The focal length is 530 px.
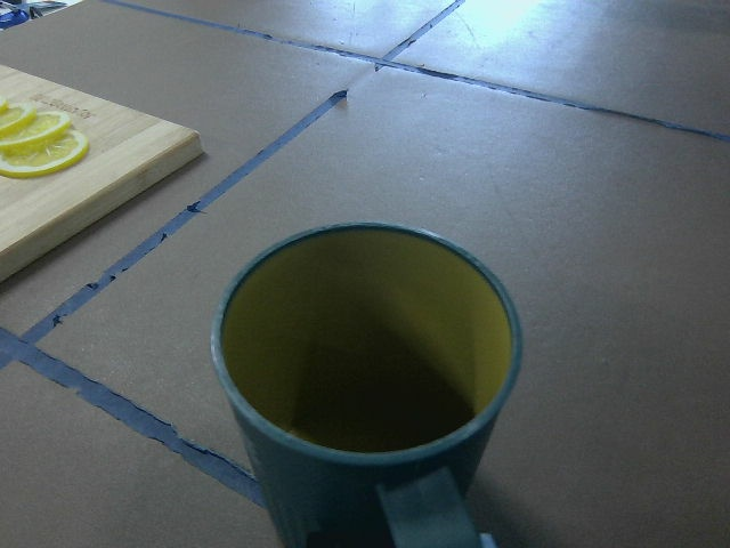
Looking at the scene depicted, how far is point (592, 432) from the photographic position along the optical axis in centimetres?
22.4

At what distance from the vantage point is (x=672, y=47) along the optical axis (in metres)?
0.538

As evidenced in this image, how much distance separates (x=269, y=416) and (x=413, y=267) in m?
0.074

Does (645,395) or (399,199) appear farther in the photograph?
(399,199)

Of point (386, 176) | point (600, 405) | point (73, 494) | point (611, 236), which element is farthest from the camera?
point (386, 176)

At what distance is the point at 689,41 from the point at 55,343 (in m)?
0.632

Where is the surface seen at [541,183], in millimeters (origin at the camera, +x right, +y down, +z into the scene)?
(119, -63, 359)

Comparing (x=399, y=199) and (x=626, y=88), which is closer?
(x=399, y=199)

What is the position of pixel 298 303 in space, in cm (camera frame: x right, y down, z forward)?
(-2.2, 0.8, 17.2)

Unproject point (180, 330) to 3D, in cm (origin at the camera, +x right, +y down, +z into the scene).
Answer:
(-9.2, 2.7, 26.4)

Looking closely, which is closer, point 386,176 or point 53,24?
point 386,176

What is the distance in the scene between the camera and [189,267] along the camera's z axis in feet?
0.976

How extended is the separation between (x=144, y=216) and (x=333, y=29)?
1.127 feet

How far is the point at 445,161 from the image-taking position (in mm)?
378

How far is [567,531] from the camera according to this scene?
0.640 feet

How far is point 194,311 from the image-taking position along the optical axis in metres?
0.273

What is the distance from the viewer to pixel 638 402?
9.26 inches

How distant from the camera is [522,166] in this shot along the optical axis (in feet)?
1.226

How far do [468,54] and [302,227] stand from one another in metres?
0.305

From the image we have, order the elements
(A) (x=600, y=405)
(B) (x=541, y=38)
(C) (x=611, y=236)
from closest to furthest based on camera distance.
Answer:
(A) (x=600, y=405)
(C) (x=611, y=236)
(B) (x=541, y=38)

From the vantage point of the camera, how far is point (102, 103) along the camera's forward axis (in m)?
0.407

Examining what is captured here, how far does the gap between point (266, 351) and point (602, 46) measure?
0.523 meters

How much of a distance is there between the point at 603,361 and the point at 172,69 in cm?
44.3
